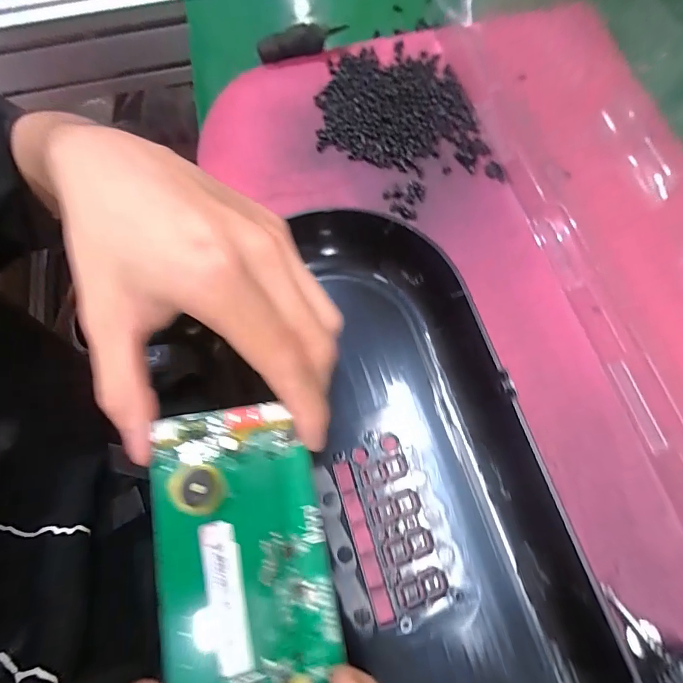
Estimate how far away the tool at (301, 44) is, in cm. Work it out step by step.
Edges: (256, 48), (346, 29)
True size across the line of sight ≈ 6.9 cm
Apparent size = √((346 - 256)² + (48 - 29)²) = 92 px
Focal length ≈ 430 px
Depth = focal length · true size / apparent size = 430 · 6.9 / 92 = 32.2 cm
